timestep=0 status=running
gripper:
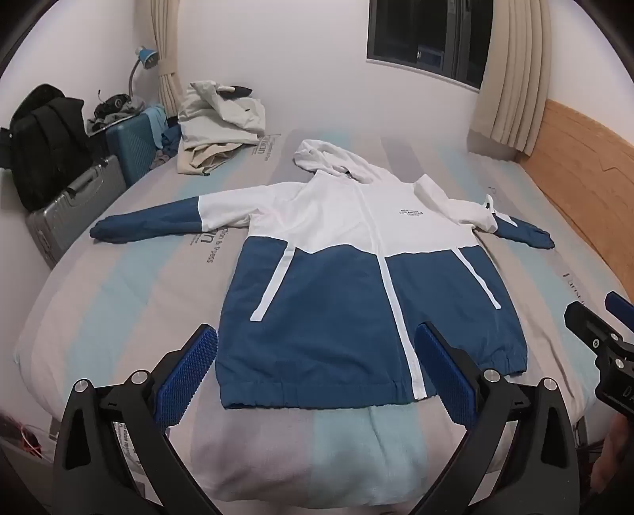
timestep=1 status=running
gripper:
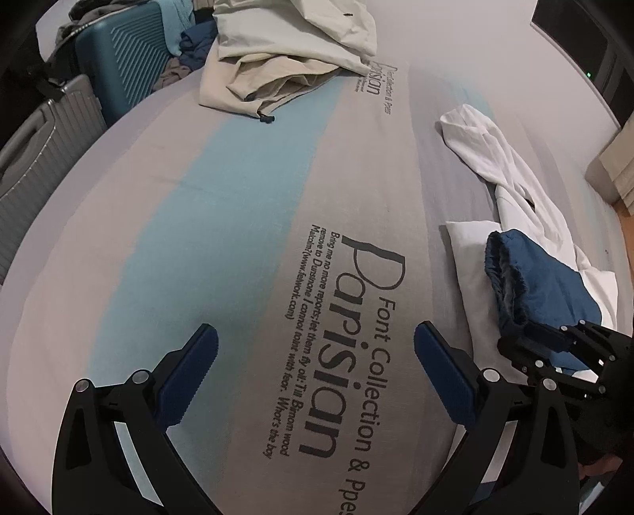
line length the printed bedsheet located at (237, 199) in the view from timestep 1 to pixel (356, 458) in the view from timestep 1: 26.9 centimeters
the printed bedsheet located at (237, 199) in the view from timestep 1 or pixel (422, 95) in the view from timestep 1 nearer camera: The printed bedsheet located at (237, 199) in the view from timestep 1
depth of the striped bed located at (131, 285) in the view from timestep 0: 38.2 centimeters
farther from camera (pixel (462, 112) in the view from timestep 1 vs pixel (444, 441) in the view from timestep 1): Pixel (462, 112) in the view from timestep 1
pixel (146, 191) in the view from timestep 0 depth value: 69.4 centimeters
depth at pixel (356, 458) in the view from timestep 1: 14.1 centimeters
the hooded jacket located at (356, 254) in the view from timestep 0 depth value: 45.0 centimeters
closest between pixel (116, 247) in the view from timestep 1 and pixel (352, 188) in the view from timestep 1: Pixel (116, 247) in the view from timestep 1
